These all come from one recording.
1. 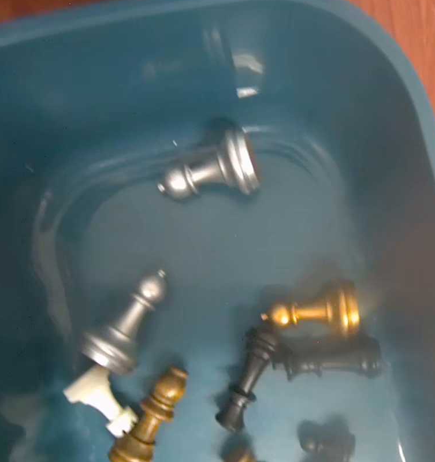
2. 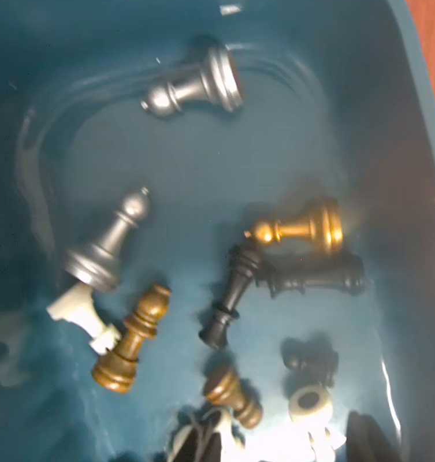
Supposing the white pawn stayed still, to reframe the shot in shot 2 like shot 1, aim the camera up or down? Up.
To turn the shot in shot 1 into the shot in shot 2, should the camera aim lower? Yes.
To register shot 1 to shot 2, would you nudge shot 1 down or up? Up.
